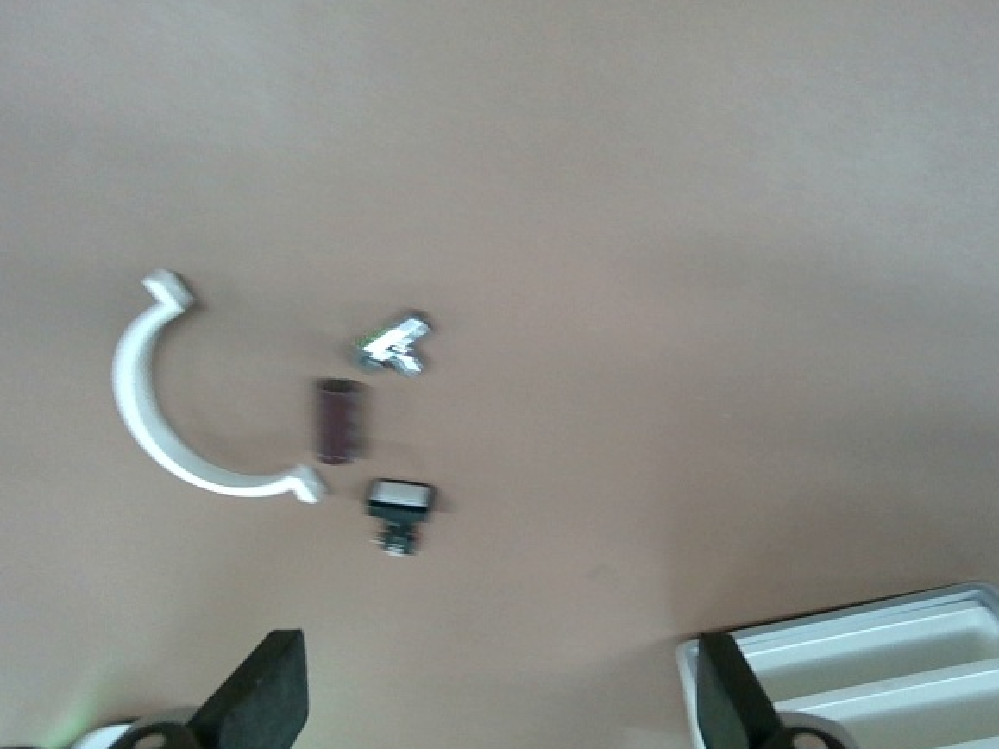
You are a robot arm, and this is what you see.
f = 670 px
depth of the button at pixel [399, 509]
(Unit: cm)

52.2cm.

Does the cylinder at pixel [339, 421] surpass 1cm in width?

Yes.

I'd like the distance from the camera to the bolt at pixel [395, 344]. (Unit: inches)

19.1in.

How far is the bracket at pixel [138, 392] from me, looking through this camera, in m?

0.501m.

